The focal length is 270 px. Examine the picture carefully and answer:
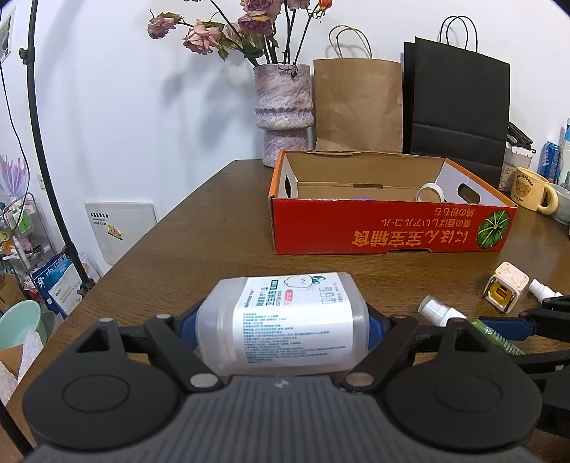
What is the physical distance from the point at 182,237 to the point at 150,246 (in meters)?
0.05

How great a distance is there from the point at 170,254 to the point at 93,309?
0.12 m

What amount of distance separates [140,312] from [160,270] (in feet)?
0.22

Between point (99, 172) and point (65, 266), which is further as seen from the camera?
point (65, 266)

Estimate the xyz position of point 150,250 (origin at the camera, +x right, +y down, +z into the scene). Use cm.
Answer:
(-17.6, 1.6, 32.1)

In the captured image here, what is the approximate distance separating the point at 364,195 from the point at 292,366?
1.329 ft

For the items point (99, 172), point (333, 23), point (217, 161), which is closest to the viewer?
point (333, 23)

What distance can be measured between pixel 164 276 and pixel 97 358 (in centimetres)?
23.1

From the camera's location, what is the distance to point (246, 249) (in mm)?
317

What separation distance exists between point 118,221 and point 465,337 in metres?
1.14

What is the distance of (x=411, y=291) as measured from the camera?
0.794 ft

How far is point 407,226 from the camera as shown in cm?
27.4

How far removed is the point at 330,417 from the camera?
0.151ft

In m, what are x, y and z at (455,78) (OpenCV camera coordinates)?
(0.369, -0.341, 0.404)

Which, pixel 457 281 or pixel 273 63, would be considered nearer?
pixel 457 281

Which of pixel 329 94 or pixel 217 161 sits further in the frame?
pixel 217 161

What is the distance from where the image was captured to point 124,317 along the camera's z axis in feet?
0.72

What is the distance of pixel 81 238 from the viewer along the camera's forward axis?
3.495 feet

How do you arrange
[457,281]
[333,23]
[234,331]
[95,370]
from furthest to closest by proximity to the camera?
[333,23], [457,281], [234,331], [95,370]

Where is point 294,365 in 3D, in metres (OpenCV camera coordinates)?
(0.004, 0.050, 0.096)

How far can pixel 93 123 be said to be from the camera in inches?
28.99

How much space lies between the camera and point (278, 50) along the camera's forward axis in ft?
1.76

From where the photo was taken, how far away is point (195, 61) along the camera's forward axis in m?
0.59
